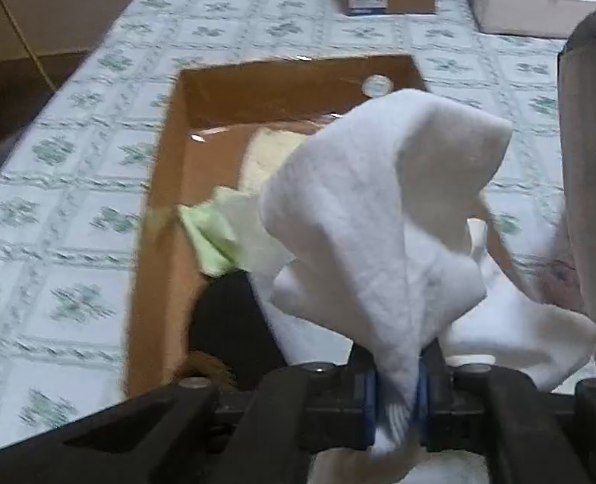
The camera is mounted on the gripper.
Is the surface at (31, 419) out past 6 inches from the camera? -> yes
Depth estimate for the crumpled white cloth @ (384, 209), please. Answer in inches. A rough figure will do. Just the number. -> 5
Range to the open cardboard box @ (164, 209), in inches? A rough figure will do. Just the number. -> 15
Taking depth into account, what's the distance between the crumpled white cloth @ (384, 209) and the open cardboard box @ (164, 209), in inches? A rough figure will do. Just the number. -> 12
